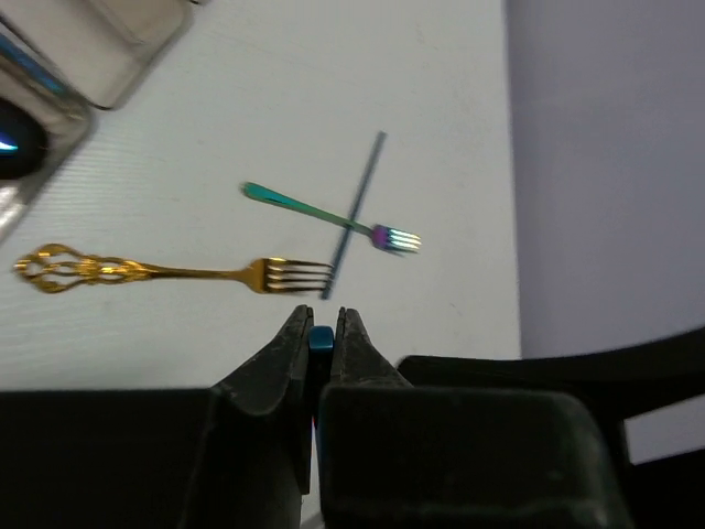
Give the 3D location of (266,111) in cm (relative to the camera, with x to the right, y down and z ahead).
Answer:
(-6.0, -12.0, 33.1)

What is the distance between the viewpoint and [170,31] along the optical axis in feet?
0.892

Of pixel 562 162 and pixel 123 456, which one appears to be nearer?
pixel 123 456

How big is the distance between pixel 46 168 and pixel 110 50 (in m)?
0.082

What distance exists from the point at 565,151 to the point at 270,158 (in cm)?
58.7

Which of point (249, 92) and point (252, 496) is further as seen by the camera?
point (249, 92)

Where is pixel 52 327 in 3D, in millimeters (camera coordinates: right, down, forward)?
(-153, 31, 224)

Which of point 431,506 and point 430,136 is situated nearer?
point 431,506

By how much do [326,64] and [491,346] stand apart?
0.470 m

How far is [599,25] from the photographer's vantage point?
2.214ft

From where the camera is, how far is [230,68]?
1.008 feet

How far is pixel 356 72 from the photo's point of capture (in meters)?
0.414

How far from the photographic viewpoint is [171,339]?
0.273m

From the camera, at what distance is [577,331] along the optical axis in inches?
28.87

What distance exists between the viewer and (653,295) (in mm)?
661

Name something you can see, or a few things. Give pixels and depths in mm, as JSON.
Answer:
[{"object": "blue utensil", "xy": [321, 341], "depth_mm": 111}, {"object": "iridescent fork", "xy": [295, 205], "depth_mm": 351}]

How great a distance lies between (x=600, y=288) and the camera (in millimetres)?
705

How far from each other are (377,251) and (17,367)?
1.002 ft
